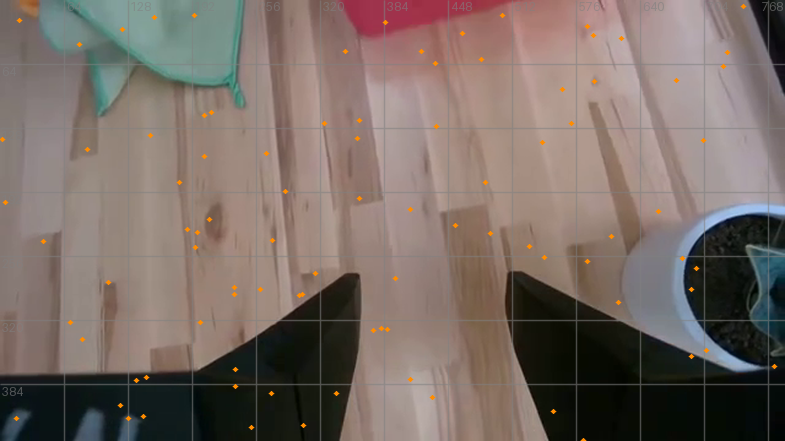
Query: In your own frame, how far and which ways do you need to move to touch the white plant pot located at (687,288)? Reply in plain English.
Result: 6.2 in right, 2.4 in down and 4.2 in forward from the fingertips.
